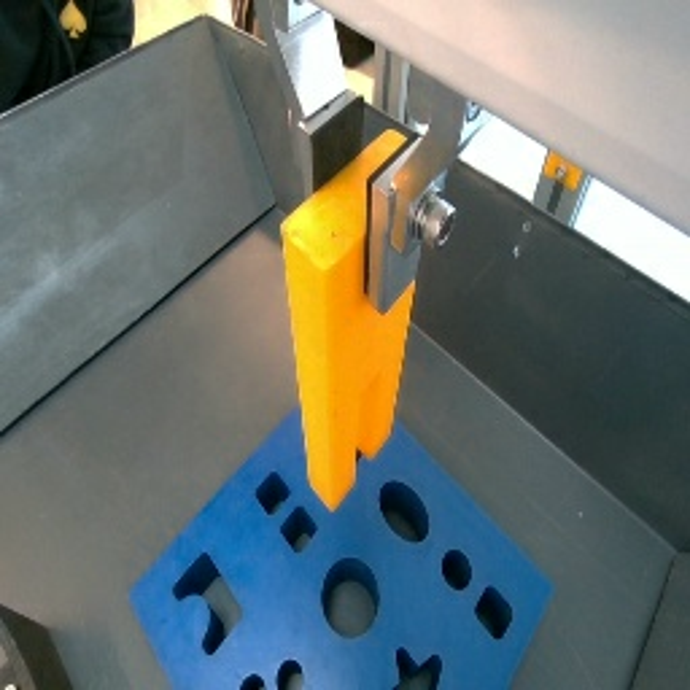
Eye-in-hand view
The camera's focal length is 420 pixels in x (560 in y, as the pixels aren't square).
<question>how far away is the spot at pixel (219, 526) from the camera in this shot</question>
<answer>approx. 34 centimeters</answer>
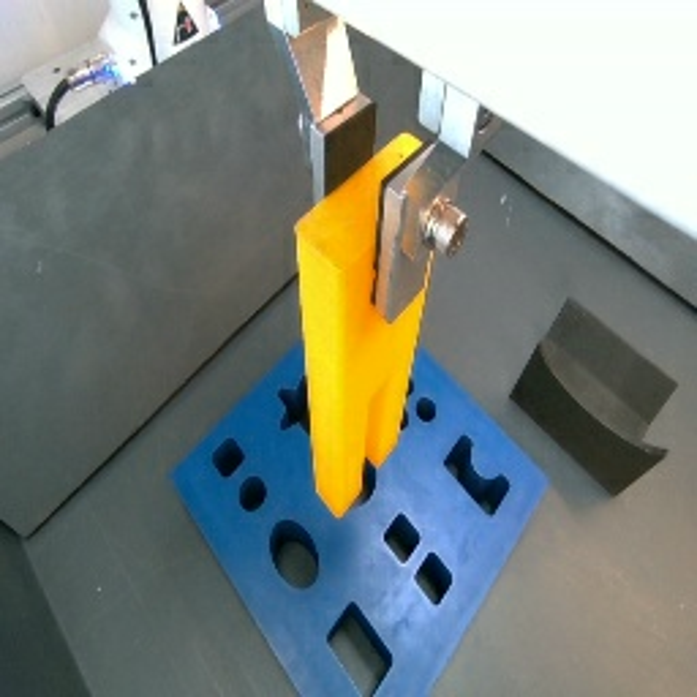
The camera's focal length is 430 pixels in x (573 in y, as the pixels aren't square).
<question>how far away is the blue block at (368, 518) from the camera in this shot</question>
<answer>approx. 34 centimeters</answer>
